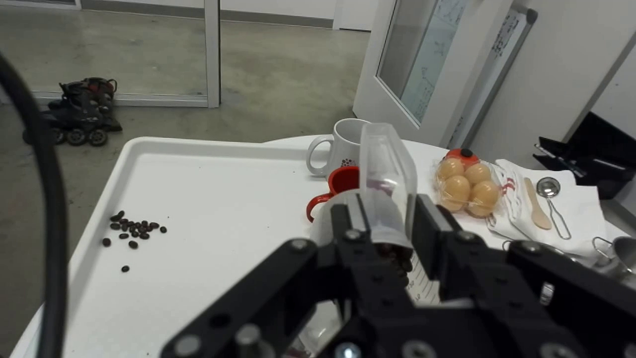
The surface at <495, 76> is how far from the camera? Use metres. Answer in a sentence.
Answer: From the lens, the surface at <495, 76> is about 1.124 m away.
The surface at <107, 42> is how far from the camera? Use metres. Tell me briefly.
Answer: The depth of the surface at <107, 42> is 2.389 m.
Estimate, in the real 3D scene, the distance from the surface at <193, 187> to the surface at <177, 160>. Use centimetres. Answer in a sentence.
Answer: The direct distance between the surface at <193, 187> and the surface at <177, 160> works out to 7.3 cm.
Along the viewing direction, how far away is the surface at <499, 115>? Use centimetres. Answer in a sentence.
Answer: Seen from the camera, the surface at <499, 115> lies at a depth of 113.9 cm.
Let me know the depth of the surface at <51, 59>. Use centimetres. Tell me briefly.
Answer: The surface at <51, 59> is at a depth of 213.8 cm.
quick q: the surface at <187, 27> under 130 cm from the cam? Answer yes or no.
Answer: No.
